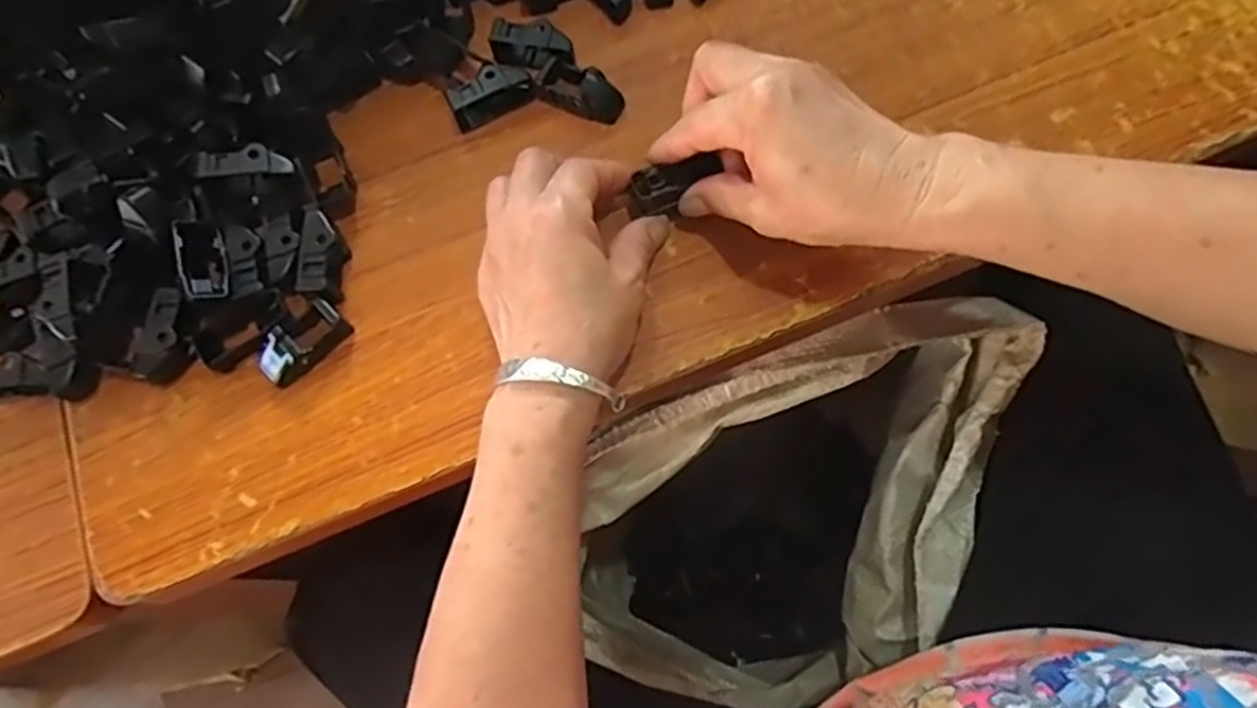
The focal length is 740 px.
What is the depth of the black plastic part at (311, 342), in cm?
39.0
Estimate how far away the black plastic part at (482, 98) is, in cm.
42.9
